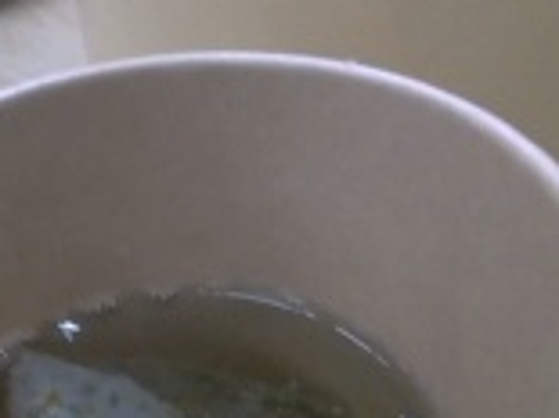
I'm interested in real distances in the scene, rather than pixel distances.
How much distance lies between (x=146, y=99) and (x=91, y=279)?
2.9 cm

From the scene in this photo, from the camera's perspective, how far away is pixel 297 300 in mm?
111

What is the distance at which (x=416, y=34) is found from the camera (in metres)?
0.14

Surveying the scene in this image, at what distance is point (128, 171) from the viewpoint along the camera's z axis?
10.2 cm

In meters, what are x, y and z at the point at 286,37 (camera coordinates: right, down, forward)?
(0.000, -0.029, 0.143)

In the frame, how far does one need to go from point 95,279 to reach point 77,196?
0.02 metres

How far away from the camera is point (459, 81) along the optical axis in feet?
0.48

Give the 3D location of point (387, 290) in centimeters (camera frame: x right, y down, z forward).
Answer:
(1.2, 1.0, 9.9)

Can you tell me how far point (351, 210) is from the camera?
9.9 cm

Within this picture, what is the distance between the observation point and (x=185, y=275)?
0.12 metres

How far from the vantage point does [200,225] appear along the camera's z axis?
11.0 cm

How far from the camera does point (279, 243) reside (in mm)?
108

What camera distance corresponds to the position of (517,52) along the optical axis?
0.14m

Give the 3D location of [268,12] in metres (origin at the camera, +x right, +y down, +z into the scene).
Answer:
(-0.003, -0.033, 0.141)
